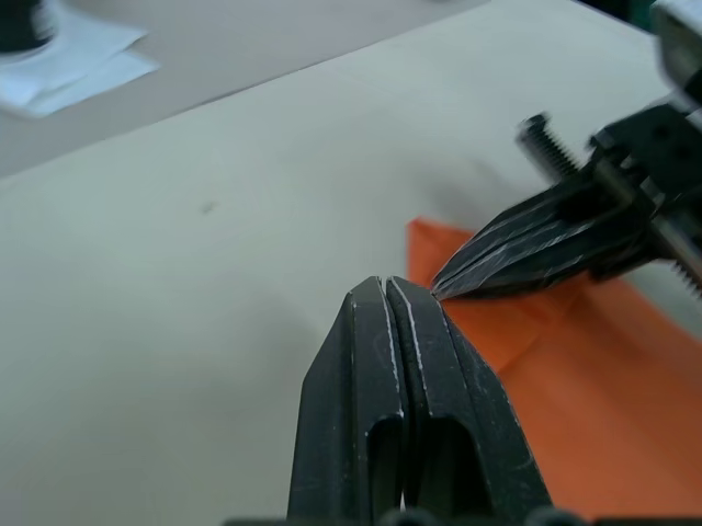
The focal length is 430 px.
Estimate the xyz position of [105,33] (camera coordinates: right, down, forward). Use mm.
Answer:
(-136, -126, 235)

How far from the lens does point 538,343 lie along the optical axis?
153mm

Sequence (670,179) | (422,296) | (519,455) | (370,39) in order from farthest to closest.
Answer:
(370,39)
(670,179)
(422,296)
(519,455)

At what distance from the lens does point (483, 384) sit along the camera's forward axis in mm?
65

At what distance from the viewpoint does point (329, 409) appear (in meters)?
0.061

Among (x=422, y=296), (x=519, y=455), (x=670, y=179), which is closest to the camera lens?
(x=519, y=455)

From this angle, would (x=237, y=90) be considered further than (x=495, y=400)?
Yes

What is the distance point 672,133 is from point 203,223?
171 mm

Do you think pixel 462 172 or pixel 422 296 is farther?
pixel 462 172

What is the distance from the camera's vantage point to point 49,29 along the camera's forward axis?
0.712 ft

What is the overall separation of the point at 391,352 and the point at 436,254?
0.113 meters

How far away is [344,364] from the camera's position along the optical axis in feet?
0.221

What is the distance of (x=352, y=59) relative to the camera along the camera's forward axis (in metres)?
0.270

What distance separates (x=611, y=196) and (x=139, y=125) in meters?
0.200

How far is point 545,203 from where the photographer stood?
6.21 inches

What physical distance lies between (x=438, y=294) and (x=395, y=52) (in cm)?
19.7

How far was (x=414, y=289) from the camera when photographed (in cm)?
8.3

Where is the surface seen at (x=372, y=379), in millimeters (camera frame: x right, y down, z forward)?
(3, 17, 63)

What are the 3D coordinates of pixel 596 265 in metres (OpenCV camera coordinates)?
(0.094, 0.001, 0.164)

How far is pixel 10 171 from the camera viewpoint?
0.163 meters

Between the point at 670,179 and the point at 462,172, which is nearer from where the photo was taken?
the point at 670,179

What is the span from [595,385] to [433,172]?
0.120 metres
